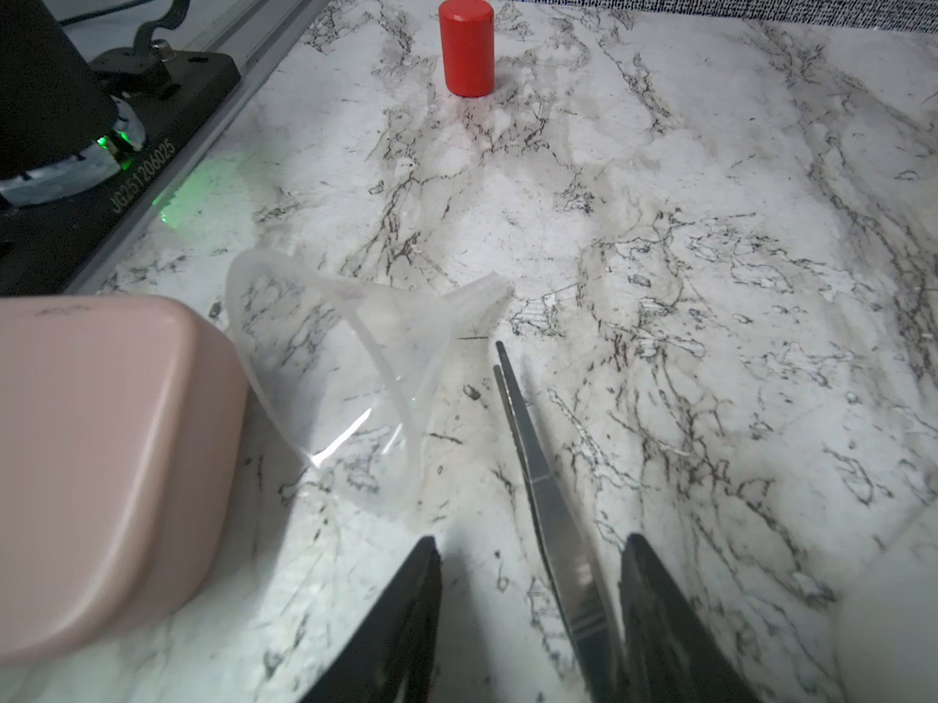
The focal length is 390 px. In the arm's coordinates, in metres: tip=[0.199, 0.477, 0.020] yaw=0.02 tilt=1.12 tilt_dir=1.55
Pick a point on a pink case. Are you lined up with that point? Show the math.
Pink case: pixel (112, 382)
Going straight down, the gripper lands at: (517, 566)
Offset right in the picture ≈ -0.088 m
Offset up in the picture ≈ 0.027 m
Picture right, in the arm's axes = (cos(yaw), sin(yaw)) = (cos(0.02), sin(0.02)) = (1.000, 0.020)
Picture up, in the arm's axes = (-sin(yaw), cos(yaw)) = (-0.020, 1.000)
Move = offset right × picture right + offset up × picture up = -0.088 × (1.000, 0.020) + 0.027 × (-0.020, 1.000) = (-0.089, 0.025) m
Goal = tip + move = (0.199, 0.477) + (-0.089, 0.025) = (0.110, 0.502) m
Length of the move = √((-0.089)² + 0.025²) = 0.092 m
Lined up (within 0.02 m)? 0.092 ≥ 0.02, so no
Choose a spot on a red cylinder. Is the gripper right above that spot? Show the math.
Red cylinder: pixel (464, 30)
Going straight down, the gripper lands at: (517, 566)
Offset right in the picture ≈ -0.029 m
Offset up in the picture ≈ 0.226 m
Picture right, in the arm's axes = (cos(yaw), sin(yaw)) = (cos(0.02), sin(0.02)) = (1.000, 0.020)
Picture up, in the arm's axes = (-sin(yaw), cos(yaw)) = (-0.020, 1.000)
Move = offset right × picture right + offset up × picture up = -0.029 × (1.000, 0.020) + 0.226 × (-0.020, 1.000) = (-0.034, 0.225) m
Goal = tip + move = (0.199, 0.477) + (-0.034, 0.225) = (0.165, 0.702) m
Length of the move = √((-0.034)² + 0.225²) = 0.228 m
Lined up (within 0.02 m)? 0.228 ≥ 0.02, so no
